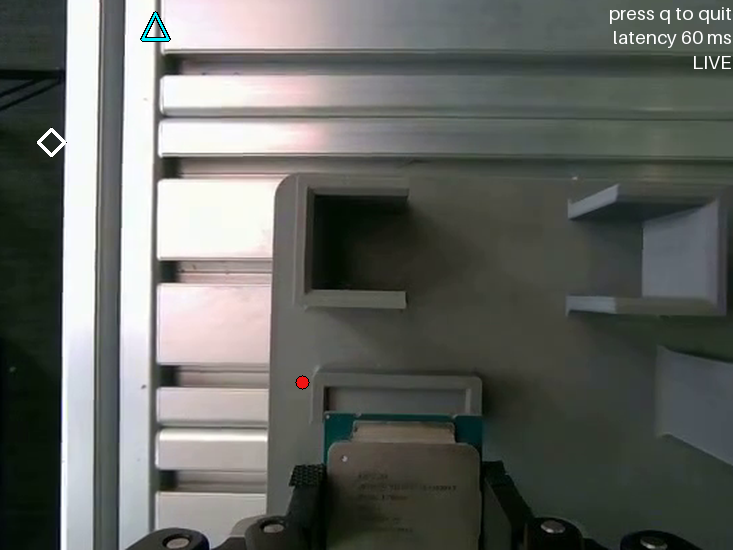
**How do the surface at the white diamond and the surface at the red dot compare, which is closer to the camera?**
surface at the red dot

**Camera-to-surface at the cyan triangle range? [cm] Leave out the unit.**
20.5

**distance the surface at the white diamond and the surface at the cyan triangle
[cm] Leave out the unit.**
104.9

